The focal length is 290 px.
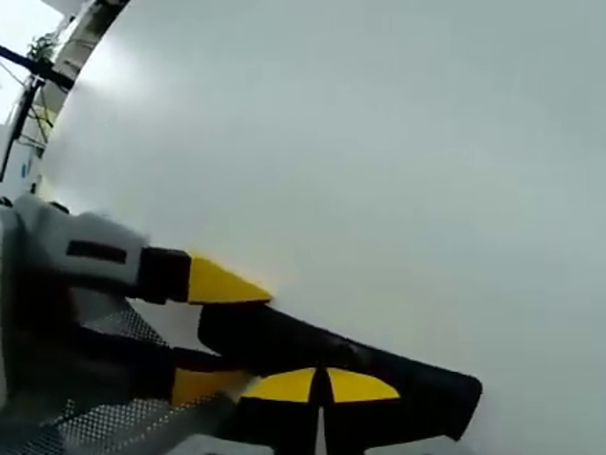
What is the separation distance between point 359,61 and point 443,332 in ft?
0.530

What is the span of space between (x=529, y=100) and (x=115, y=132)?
0.385 m

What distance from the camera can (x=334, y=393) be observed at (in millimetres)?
87

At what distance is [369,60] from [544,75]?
0.367 ft

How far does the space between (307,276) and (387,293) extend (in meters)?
0.042

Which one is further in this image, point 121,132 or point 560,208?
point 121,132

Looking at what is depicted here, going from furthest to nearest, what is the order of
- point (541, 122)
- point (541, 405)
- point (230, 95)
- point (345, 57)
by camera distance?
point (230, 95) > point (345, 57) > point (541, 122) > point (541, 405)

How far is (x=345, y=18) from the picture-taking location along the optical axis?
0.565 ft

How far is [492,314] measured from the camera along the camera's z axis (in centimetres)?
10.9

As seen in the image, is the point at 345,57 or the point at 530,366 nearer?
the point at 530,366

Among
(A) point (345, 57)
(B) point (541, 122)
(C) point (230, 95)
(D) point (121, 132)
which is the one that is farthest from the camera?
(D) point (121, 132)

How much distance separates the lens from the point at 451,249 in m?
0.123

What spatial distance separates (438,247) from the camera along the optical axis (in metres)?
0.125

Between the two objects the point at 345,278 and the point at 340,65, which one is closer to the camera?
the point at 345,278

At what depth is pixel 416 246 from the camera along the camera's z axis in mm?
130

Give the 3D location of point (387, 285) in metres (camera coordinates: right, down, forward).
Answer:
(0.040, 0.027, 0.133)

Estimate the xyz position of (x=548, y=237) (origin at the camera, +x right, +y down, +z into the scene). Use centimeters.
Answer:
(11.7, 0.4, 10.3)

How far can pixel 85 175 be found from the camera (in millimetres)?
306

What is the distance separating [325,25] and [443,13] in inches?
3.38

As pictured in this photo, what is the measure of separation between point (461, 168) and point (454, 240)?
3.6 centimetres

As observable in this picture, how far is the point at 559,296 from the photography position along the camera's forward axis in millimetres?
96

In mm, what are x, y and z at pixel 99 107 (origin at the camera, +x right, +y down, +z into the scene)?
(-311, -183, 336)

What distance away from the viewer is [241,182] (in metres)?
0.179
